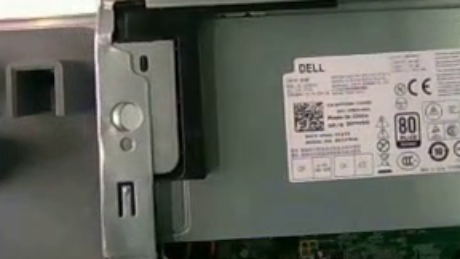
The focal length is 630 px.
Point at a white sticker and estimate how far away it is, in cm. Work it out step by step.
Pixel: (400, 114)
Edges: (392, 53), (399, 174)
Size in pixels = sqrt((399 - 392)**2 + (174 - 53)**2) = 121 px
Real size ~ 4.2 cm
Depth = focal length * real size / size in pixels = 630 * 4.2 / 121 = 21.9 cm
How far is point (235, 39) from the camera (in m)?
0.22
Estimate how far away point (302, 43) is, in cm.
21.8
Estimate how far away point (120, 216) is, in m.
0.20
